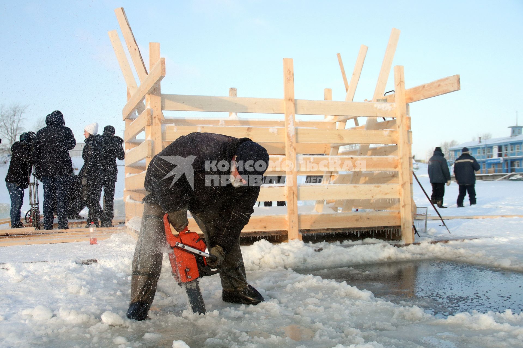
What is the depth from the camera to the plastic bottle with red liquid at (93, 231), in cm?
585.0
